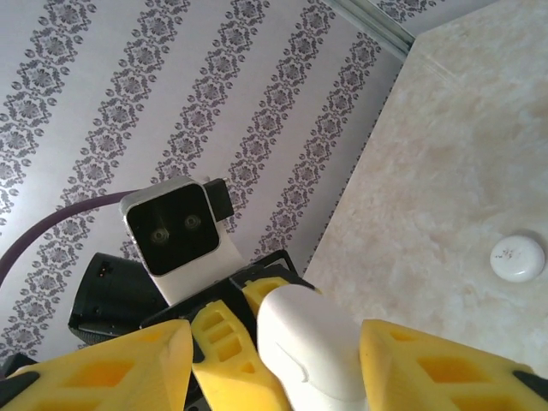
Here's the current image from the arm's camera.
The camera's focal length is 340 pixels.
The depth of the spot at (x=282, y=21) exceeds that of the case at (x=312, y=350) by 60.1 centimetres.
The depth of the round white disc at (x=517, y=257) is 34.3 centimetres.
Compared with the spot at (x=110, y=322), the spot at (x=312, y=177) is farther from the lens by 54.0 centimetres.
